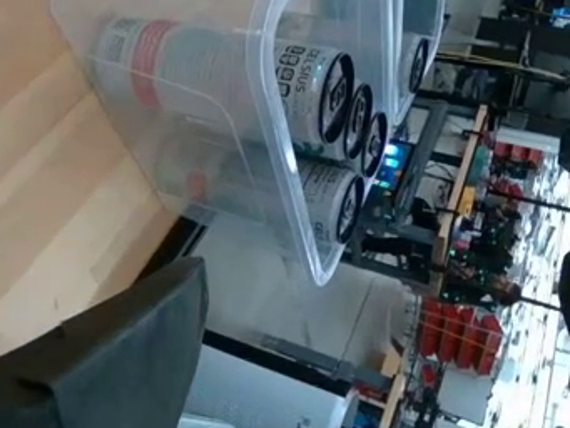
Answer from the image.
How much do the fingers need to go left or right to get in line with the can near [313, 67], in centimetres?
Left: 1.6 centimetres
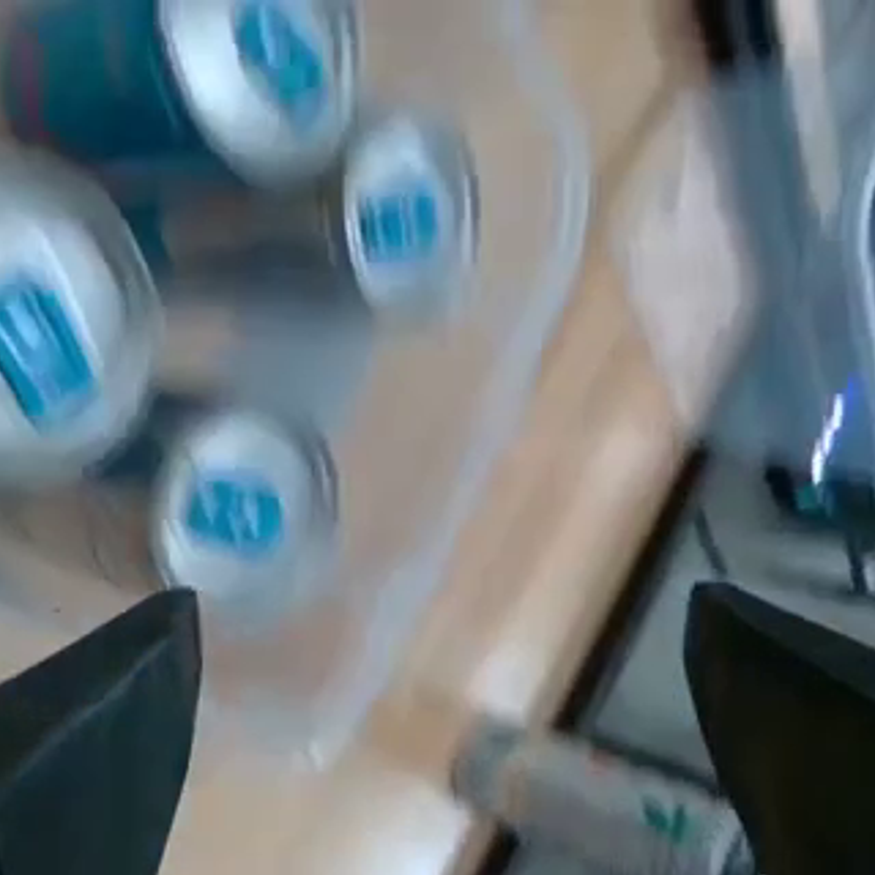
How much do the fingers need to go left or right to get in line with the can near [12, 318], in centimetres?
Left: 6.8 centimetres
